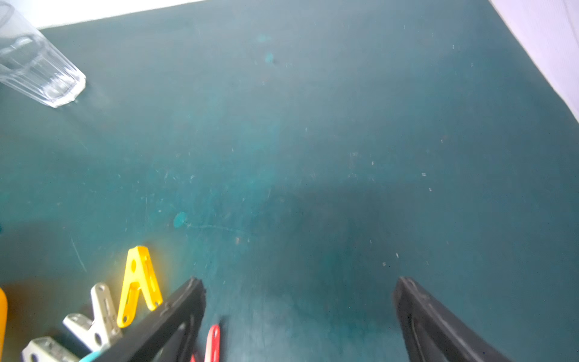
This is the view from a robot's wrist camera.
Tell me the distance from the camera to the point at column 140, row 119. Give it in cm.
27.1
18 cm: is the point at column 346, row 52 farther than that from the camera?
yes
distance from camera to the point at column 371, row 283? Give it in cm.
15.9
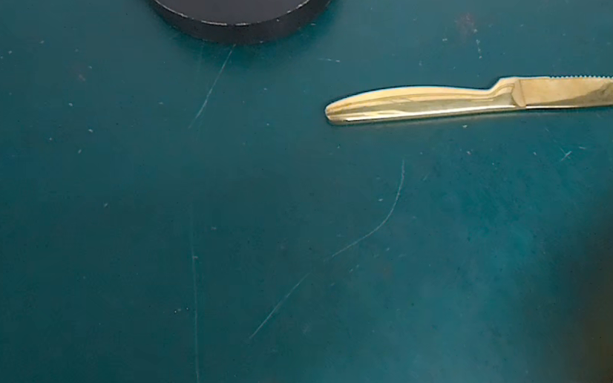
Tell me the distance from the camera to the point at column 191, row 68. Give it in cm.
29.0
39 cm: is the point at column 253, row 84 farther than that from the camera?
no
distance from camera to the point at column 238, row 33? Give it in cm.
28.3
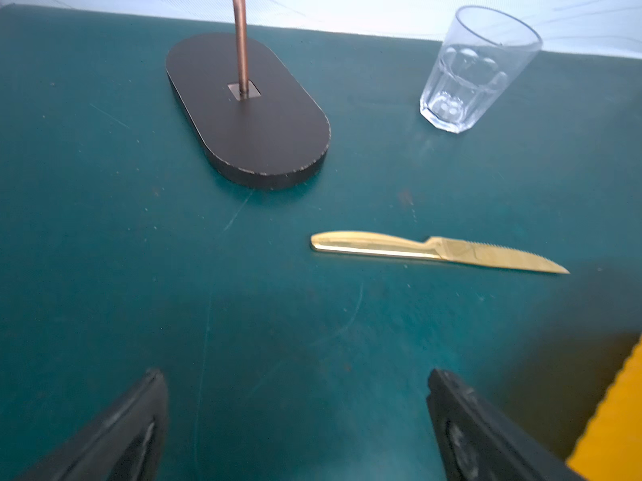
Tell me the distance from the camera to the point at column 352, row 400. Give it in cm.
16.2
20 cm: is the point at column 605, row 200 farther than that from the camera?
yes
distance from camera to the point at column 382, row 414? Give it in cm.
16.2
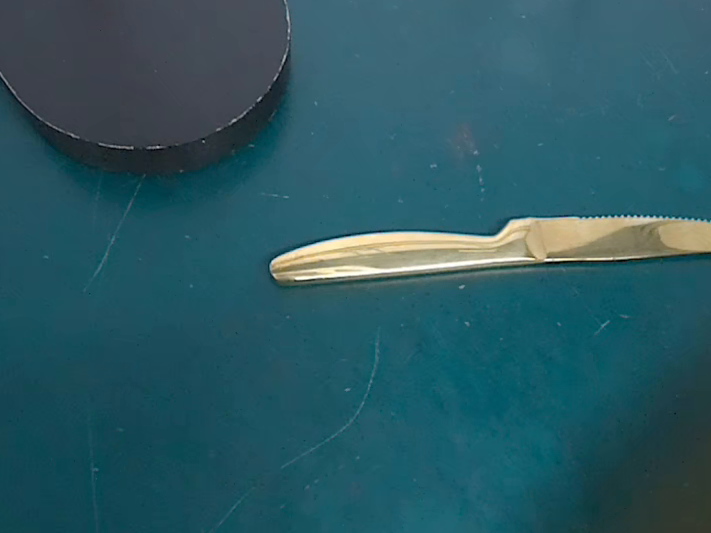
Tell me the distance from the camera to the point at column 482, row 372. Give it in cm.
25.7
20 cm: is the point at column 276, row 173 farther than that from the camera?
yes
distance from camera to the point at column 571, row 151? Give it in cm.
30.4
